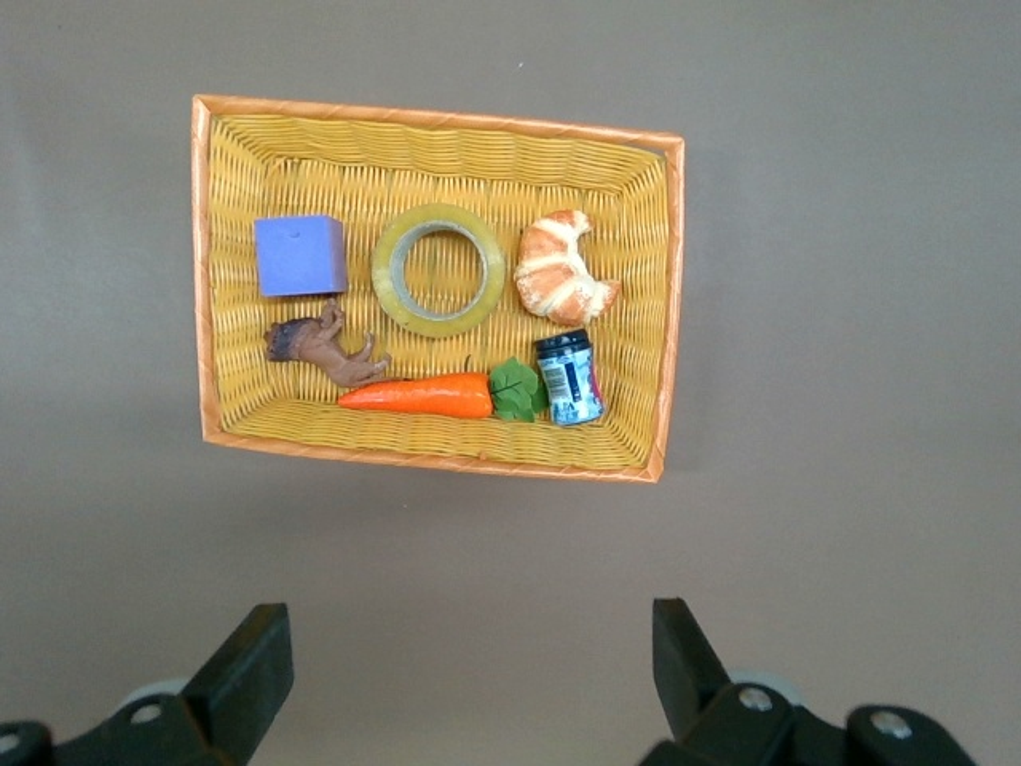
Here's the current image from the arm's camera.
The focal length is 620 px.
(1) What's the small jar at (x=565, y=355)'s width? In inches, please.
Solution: Approximately 1.7 in.
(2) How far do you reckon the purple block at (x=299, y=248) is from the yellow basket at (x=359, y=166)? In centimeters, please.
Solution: roughly 10.1 cm
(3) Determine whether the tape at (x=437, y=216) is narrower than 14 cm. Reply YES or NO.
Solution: YES
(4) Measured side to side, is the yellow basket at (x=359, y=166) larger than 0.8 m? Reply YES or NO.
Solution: NO
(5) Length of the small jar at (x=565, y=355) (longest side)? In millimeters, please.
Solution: It comes to about 78 mm.
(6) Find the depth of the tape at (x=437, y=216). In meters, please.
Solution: The camera is 0.514 m from the tape at (x=437, y=216).
